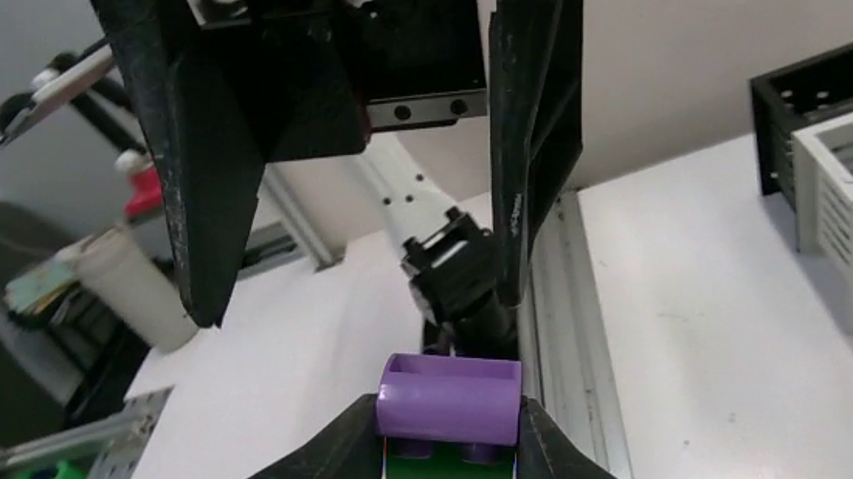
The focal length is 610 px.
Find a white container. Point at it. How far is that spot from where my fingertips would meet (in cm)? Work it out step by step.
Where the fingertips would meet: at (448, 408), depth ~ 14.9 cm
White container: at (112, 265), depth ~ 79.3 cm
Ahead = object depth - fingertip depth = 79.3 - 14.9 = 64.4 cm
Right of the fingertips ~ -46.7 cm
Down from the fingertips ~ -10.4 cm
Distance = sqrt(ahead**2 + right**2 + down**2) = sqrt(64.4**2 + (-46.7)**2 + (-10.4)**2) = 80.2 cm
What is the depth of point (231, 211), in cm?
18.6
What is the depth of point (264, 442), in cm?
66.3
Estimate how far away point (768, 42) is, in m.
0.695
